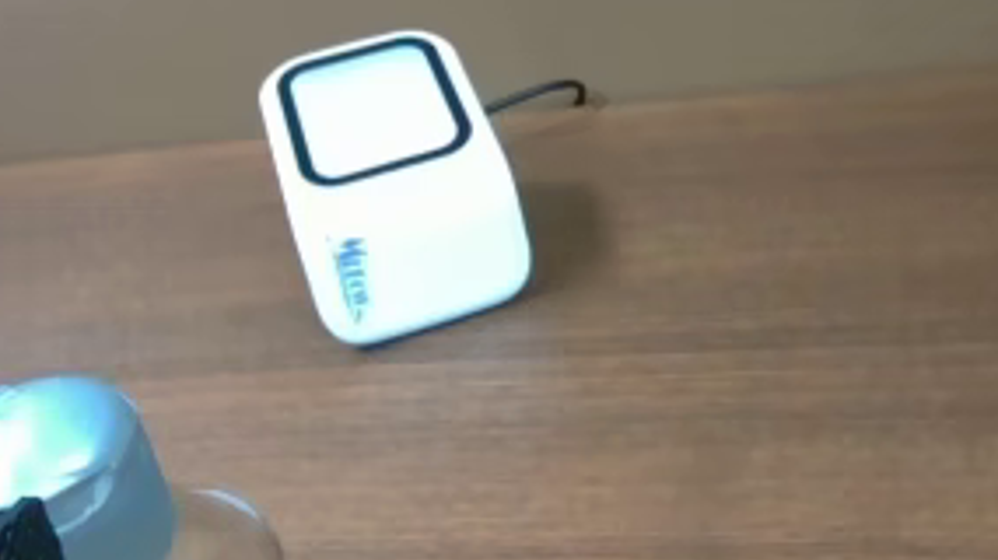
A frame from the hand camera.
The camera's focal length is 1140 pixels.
Operator: With the gripper opened to 40 mm, will the white scanner fit between the fingers?
Robot: Nope.
Operator: Order the white scanner and the silver cap by distance to the camera: which is closest?
Robot: The silver cap.
